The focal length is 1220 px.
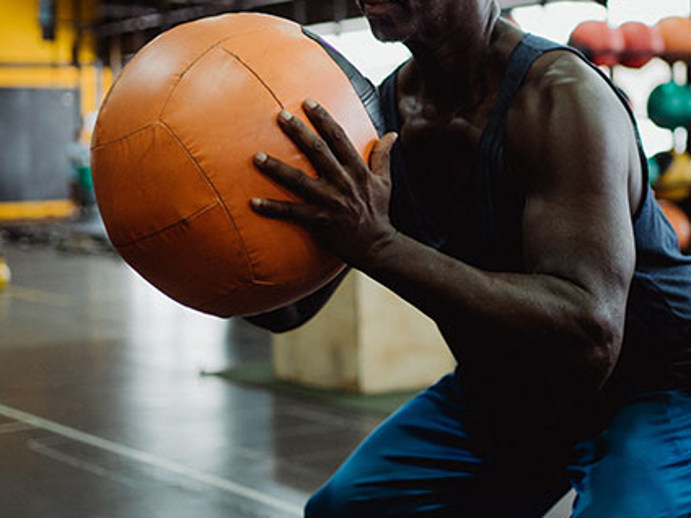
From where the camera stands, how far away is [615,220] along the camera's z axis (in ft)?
4.45

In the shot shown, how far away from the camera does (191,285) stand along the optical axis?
1.49 metres

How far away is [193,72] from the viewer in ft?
4.86

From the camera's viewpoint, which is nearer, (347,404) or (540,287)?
(540,287)

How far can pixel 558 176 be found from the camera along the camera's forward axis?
4.51 ft

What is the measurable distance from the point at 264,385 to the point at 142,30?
14291 mm

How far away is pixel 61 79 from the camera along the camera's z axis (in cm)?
2024

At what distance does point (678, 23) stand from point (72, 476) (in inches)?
200

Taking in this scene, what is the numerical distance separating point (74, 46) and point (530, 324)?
18654 mm

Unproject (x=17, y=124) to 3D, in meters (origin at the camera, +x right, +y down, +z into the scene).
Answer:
(-5.15, -2.13, 19.75)

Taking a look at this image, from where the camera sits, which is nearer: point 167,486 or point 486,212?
point 486,212

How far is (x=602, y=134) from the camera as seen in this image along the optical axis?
4.50 ft

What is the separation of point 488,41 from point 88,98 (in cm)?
1986

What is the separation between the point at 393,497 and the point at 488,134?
53cm

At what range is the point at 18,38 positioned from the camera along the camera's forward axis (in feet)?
65.3

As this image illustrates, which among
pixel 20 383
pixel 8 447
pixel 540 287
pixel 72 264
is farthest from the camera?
pixel 72 264

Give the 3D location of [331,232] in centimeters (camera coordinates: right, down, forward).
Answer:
(-1, -3, 132)

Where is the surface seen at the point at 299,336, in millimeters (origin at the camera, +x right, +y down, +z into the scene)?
(-204, 343, 5490)

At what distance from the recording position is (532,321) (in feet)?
4.31

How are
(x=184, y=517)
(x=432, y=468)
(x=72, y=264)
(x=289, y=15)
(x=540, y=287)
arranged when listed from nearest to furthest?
1. (x=540, y=287)
2. (x=432, y=468)
3. (x=184, y=517)
4. (x=72, y=264)
5. (x=289, y=15)

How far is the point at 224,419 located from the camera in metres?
4.81

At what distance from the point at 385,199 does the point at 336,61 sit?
293 millimetres

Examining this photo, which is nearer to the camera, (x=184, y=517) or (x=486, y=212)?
(x=486, y=212)
